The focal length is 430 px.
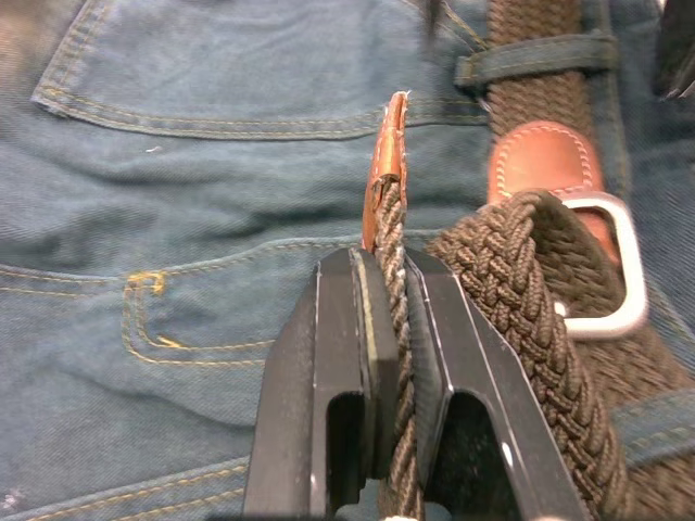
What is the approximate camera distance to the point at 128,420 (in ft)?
0.447

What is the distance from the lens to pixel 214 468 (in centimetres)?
12.3

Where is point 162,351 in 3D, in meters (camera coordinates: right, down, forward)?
(-0.063, 0.031, 0.144)

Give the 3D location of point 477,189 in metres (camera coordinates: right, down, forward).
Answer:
(0.043, -0.024, 0.144)

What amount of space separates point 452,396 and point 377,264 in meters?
0.028

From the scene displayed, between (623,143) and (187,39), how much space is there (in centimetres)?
20.4

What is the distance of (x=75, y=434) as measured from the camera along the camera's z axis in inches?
5.39

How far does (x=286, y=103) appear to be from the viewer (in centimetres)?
19.3

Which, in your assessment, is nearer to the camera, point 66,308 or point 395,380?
point 395,380

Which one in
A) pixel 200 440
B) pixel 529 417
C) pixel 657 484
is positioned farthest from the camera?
pixel 200 440

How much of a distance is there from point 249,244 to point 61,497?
97 mm

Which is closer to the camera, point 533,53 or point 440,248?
point 440,248

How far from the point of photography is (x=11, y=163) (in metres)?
0.170

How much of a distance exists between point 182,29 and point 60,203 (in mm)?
112

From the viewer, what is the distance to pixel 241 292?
0.150 meters

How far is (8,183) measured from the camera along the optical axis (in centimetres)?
16.6

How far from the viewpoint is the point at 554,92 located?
0.142 m
